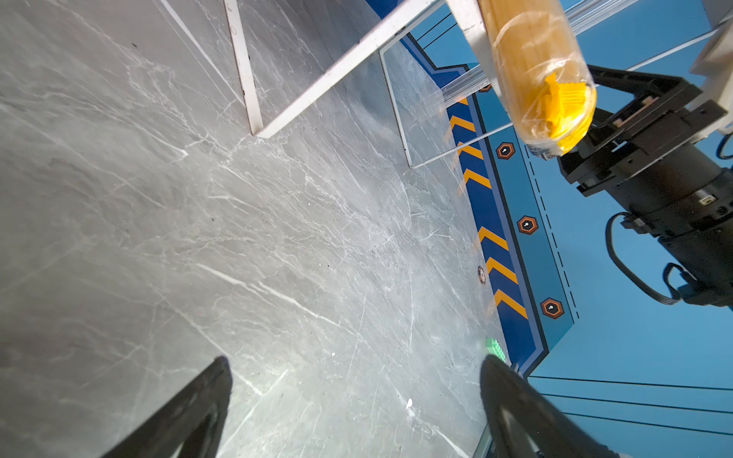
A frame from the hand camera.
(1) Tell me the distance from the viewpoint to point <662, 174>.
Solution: 0.199m.
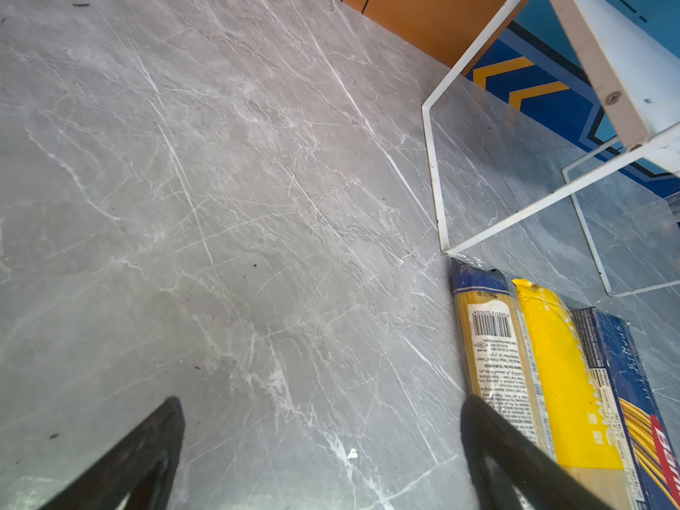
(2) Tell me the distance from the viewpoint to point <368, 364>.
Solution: 0.226m.
